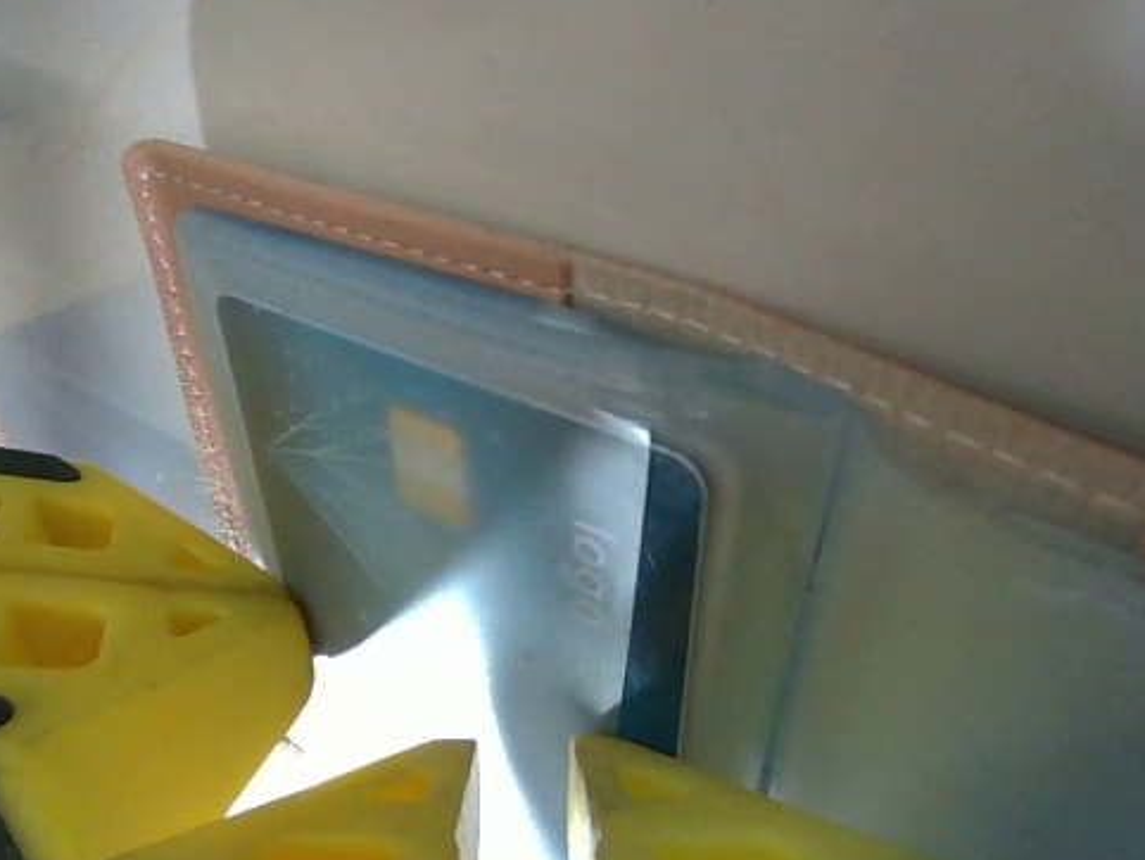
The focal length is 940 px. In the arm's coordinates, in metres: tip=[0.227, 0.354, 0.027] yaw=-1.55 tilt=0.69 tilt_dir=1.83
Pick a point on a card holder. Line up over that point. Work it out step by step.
Card holder: at (975, 633)
Where the gripper would land: (576, 730)
Offset right in the image ≈ 0.032 m
Offset up in the image ≈ 0.032 m
Image right, in the arm's axes = (cos(yaw), sin(yaw)) = (cos(-1.55), sin(-1.55)) = (0.021, -1.000)
Image up, in the arm's axes = (-sin(yaw), cos(yaw)) = (1.000, 0.021)
Move = offset right * image right + offset up * image up = 0.032 * (0.021, -1.000) + 0.032 * (1.000, 0.021) = (0.033, -0.031) m
Target = tip + move = (0.227, 0.354) + (0.033, -0.031) = (0.260, 0.323) m
Distance to move = sqrt(0.033^2 + (-0.031)^2) = 0.045 m
Already lined up (within 0.02 m)? 0.045 >= 0.02, so no
